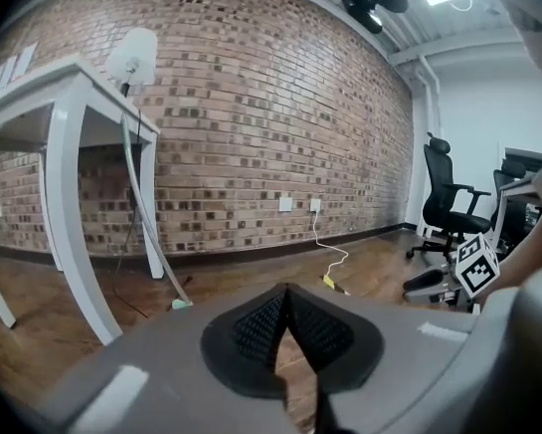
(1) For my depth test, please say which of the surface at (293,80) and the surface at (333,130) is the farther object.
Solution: surface at (333,130)
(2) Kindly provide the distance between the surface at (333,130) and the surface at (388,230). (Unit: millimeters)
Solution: 1552
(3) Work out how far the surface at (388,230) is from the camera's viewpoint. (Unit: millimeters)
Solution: 1667
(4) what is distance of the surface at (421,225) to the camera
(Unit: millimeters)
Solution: 1489
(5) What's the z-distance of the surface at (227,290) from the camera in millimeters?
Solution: 693
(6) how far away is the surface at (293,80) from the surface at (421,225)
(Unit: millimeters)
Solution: 2305
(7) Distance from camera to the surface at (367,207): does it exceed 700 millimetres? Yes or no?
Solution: Yes.
